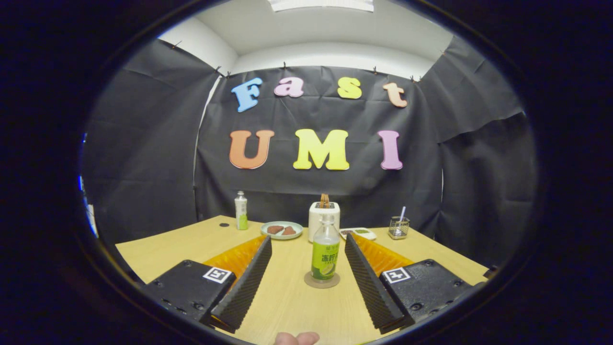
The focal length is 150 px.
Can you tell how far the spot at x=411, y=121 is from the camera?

88.0 centimeters.

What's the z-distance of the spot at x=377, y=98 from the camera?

91.2 centimeters.

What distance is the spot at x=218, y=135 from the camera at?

89.1 centimeters.

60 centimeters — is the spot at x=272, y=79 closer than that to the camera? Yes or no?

No.

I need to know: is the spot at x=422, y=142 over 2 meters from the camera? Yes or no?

No.

